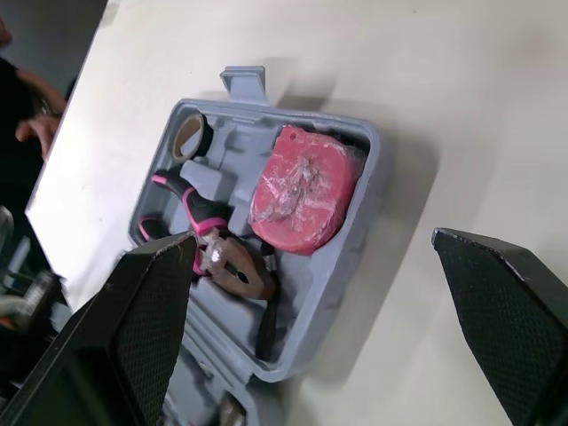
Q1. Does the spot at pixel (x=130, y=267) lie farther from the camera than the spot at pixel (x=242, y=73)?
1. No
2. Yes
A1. 1. No

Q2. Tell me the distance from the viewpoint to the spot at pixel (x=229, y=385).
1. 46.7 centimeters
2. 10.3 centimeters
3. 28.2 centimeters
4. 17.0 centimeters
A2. 4. 17.0 centimeters

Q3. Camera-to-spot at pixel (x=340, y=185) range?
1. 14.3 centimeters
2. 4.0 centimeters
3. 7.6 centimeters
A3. 1. 14.3 centimeters

